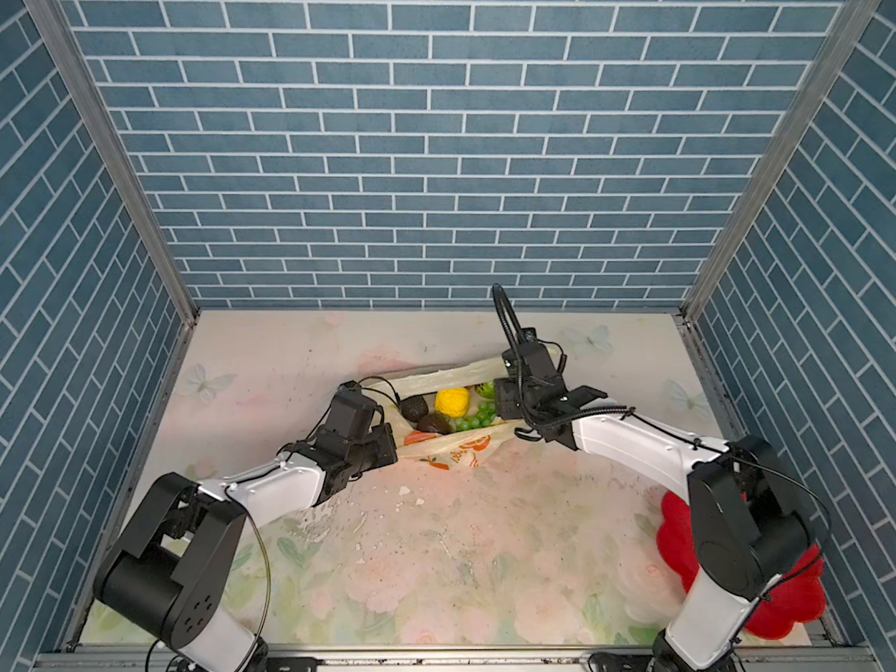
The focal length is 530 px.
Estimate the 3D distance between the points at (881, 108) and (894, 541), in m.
0.62
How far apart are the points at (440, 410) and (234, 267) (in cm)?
57.2
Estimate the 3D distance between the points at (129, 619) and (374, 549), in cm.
46.8
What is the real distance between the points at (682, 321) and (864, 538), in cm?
59.5
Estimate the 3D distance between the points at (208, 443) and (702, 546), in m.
0.84
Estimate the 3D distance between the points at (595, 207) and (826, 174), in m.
0.37
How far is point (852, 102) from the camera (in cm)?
81.6
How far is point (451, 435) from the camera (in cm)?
92.2
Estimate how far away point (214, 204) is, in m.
1.05
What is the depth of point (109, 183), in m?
0.97
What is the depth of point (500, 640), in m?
0.80
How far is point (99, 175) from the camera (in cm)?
93.7
